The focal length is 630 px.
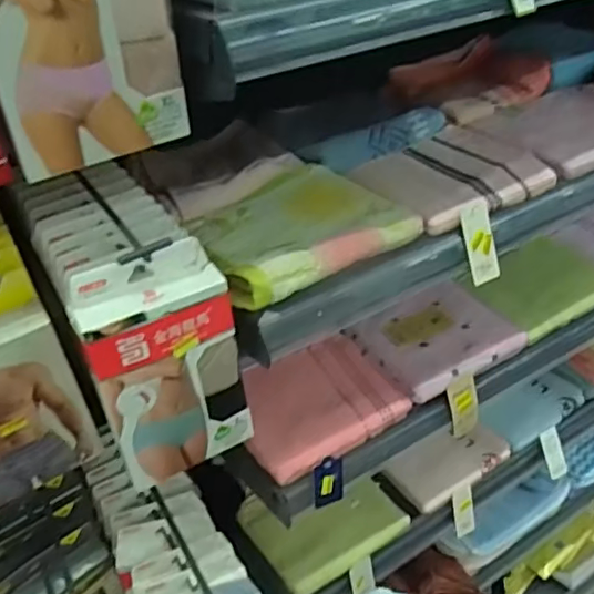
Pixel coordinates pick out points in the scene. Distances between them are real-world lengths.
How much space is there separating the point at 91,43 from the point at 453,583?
104.2cm

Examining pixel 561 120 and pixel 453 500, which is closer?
pixel 561 120

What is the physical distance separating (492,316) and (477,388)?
108mm

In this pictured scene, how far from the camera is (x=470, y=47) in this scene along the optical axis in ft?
3.062

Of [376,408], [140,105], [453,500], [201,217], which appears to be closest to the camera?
[140,105]

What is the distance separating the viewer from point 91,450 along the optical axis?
589 millimetres

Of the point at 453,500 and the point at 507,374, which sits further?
the point at 453,500

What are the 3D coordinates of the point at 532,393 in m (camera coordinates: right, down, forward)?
(0.395, 0.163, 1.055)

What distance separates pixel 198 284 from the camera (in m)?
0.483

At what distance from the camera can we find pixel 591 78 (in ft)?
2.806

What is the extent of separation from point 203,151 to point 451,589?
841mm

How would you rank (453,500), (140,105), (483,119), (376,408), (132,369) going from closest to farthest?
(140,105) < (132,369) < (376,408) < (483,119) < (453,500)

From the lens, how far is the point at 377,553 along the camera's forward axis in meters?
0.893

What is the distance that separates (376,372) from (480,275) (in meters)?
0.202

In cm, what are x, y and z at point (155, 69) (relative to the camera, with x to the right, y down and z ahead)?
(-9.1, -14.6, 40.4)

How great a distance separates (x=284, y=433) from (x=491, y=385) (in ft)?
0.945

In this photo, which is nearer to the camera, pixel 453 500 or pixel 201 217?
pixel 201 217

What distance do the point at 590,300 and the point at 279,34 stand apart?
668 millimetres

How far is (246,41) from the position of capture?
0.397 m

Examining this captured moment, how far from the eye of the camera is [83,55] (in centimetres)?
37.1

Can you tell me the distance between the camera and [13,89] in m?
0.360

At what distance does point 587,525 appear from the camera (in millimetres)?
1523

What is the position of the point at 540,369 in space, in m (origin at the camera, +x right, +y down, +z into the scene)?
(0.341, 0.102, 0.882)
